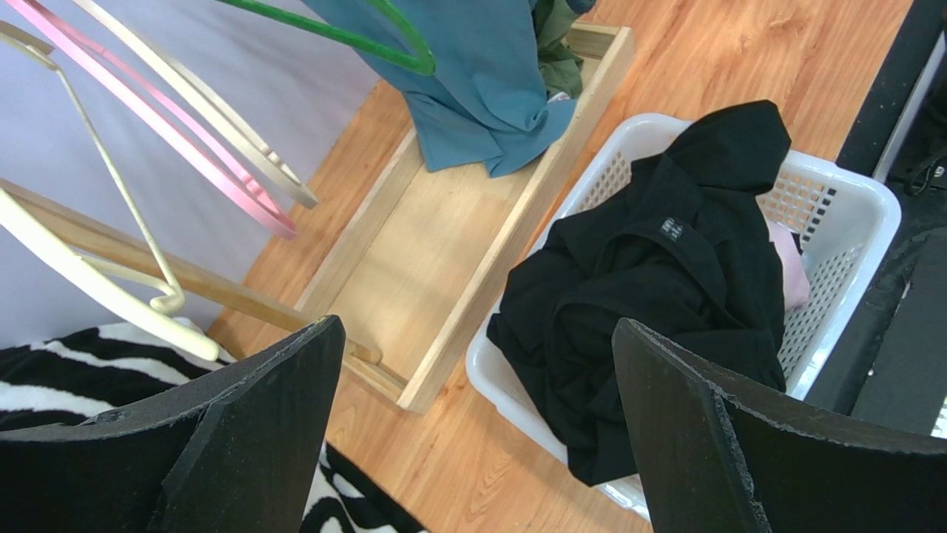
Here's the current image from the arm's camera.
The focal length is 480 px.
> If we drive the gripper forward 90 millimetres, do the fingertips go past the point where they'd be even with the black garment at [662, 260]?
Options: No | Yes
No
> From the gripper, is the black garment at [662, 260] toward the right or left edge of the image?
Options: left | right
right
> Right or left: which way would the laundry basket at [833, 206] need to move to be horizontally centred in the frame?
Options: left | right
left
